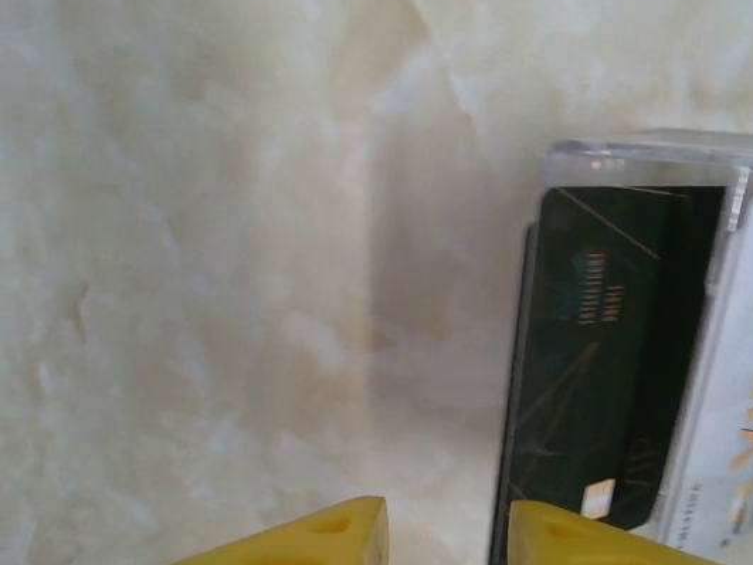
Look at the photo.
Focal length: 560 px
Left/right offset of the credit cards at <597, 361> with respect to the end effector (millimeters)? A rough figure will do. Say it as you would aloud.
Right: thirty-one millimetres.
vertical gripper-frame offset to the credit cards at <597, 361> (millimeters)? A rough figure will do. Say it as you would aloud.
Up: thirteen millimetres.
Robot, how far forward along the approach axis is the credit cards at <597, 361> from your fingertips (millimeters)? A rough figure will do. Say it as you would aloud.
Thirty-three millimetres.
